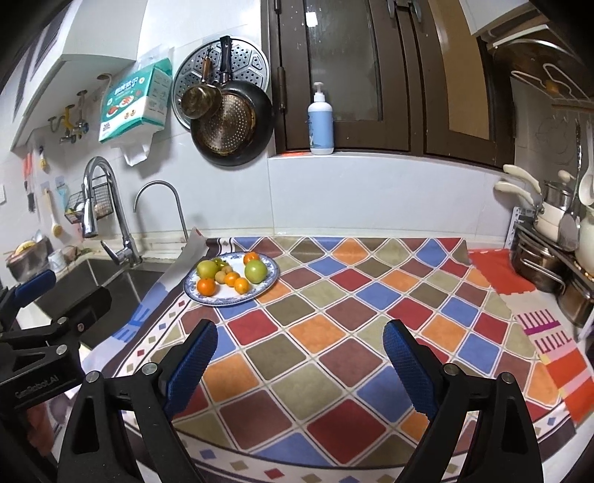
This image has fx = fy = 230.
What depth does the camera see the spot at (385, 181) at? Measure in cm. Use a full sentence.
The depth of the spot at (385, 181) is 50.9 centimeters.
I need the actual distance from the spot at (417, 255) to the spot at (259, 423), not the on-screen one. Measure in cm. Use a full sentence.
The estimated distance from the spot at (259, 423) to the spot at (417, 255) is 50.9 centimeters.
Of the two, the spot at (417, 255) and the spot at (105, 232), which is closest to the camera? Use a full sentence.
In the depth comparison of the spot at (417, 255) and the spot at (105, 232), the closer one is the spot at (417, 255).
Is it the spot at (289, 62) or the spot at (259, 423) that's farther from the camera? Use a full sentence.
Of the spot at (289, 62) and the spot at (259, 423), the one with the larger depth is the spot at (289, 62).
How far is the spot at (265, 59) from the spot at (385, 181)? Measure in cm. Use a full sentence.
The spot at (265, 59) and the spot at (385, 181) sit about 42.7 centimeters from each other.
